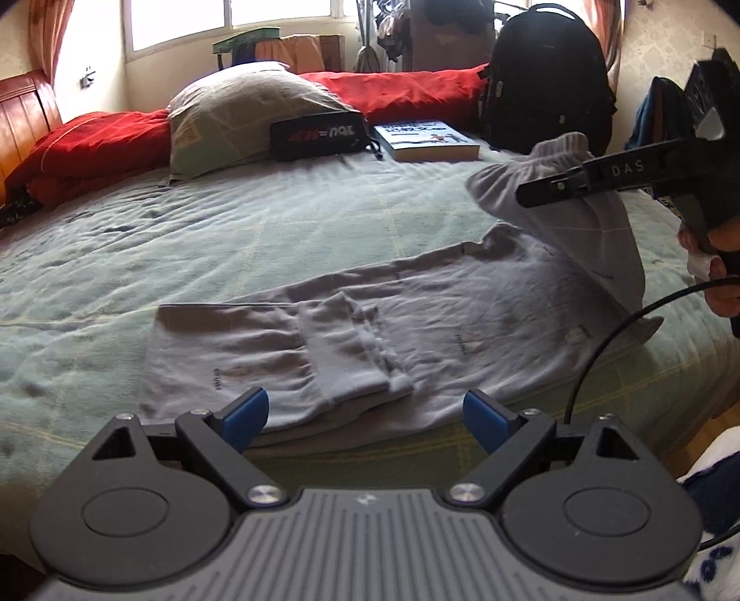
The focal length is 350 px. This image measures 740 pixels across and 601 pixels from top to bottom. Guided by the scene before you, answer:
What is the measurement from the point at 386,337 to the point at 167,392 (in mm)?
162

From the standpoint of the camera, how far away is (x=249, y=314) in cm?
25.5

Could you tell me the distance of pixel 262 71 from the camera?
0.727 metres

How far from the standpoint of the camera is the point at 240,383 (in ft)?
0.700

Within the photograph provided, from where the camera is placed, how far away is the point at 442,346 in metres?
0.243

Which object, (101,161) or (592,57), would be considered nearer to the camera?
(592,57)

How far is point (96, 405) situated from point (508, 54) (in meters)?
0.987

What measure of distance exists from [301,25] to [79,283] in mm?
2405

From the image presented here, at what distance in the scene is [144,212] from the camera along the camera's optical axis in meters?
0.488

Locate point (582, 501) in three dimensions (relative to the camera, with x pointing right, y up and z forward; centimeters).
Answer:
(4.3, -3.8, 5.1)

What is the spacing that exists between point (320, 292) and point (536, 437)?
232 mm

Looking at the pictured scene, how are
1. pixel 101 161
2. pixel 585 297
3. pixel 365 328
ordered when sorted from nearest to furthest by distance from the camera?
pixel 365 328
pixel 585 297
pixel 101 161

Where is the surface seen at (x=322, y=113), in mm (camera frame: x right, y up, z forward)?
(-96, 429, 654)

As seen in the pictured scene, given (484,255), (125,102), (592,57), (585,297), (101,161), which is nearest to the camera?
(585,297)

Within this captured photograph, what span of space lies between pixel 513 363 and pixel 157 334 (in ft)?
0.900

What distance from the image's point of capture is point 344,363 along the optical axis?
0.219 m

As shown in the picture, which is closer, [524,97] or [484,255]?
[484,255]

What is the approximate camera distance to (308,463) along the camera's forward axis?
18.7 cm

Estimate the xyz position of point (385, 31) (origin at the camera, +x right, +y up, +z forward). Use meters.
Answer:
(0.100, 1.494, 1.385)

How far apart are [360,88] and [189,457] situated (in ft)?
3.561

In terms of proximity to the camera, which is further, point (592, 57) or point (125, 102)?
point (125, 102)

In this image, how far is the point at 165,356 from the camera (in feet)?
0.735

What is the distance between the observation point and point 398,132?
0.717 m
